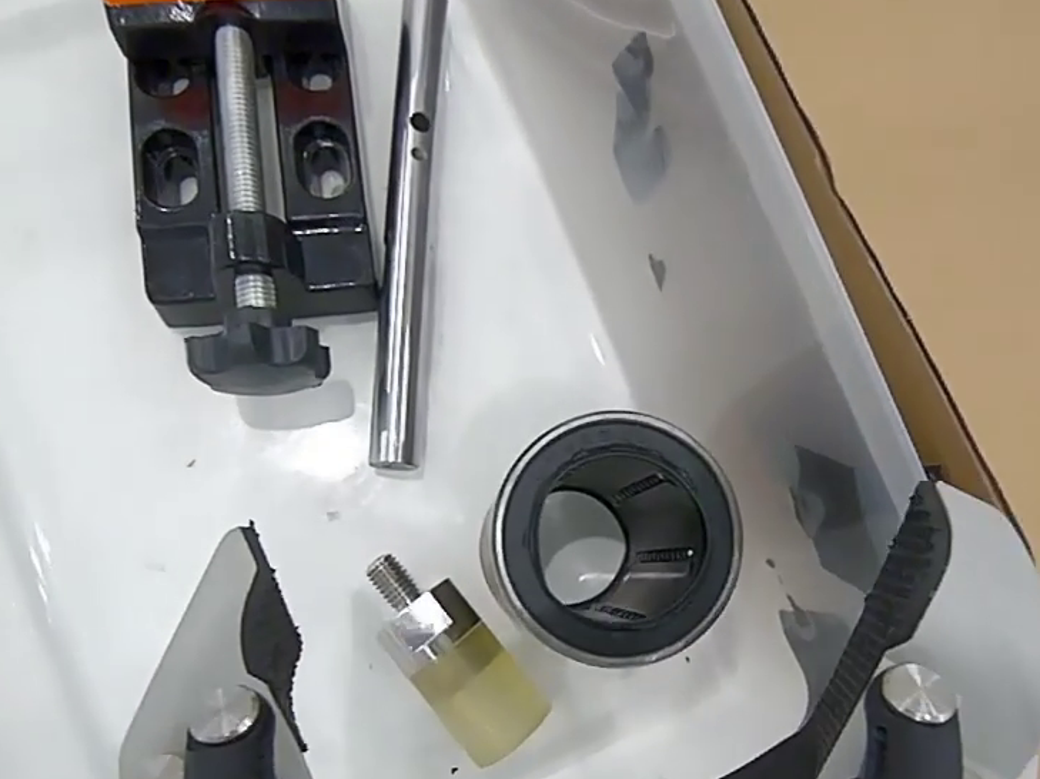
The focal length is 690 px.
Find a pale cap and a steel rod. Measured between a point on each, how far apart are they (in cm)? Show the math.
Pale cap: at (455, 661), depth: about 17.3 cm
Steel rod: at (407, 219), depth: about 19.5 cm
Gap across the image: about 12.2 cm
Depth gap = 19.5 - 17.3 = 2.2 cm
Straight-line distance = sqrt(gap across the image^2 + depth gap^2) = sqrt(12.2^2 + 2.2^2) = 12.4 cm
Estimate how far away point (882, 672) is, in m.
0.085
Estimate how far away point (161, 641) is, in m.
0.182
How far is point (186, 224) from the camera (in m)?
0.178
